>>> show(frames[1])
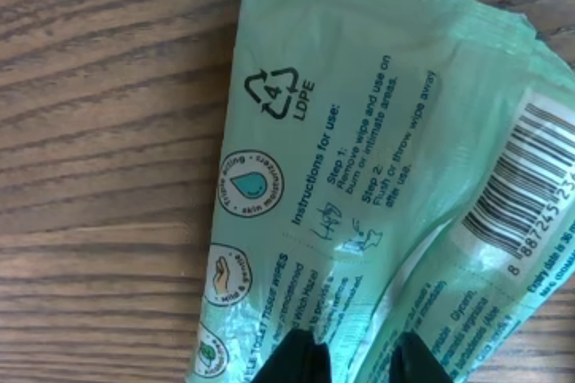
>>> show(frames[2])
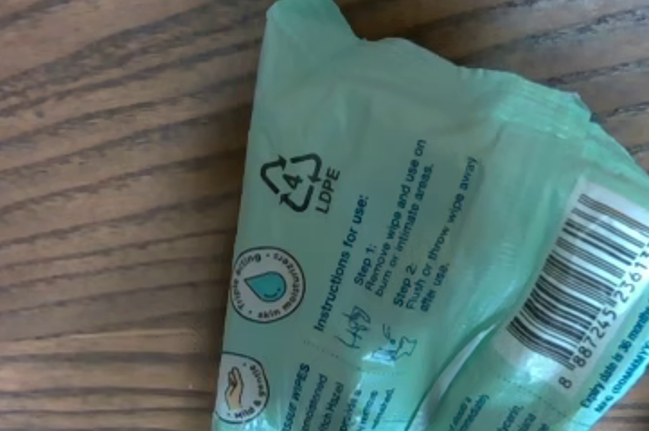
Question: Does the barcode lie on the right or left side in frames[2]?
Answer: Right.

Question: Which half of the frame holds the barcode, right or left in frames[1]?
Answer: Right.

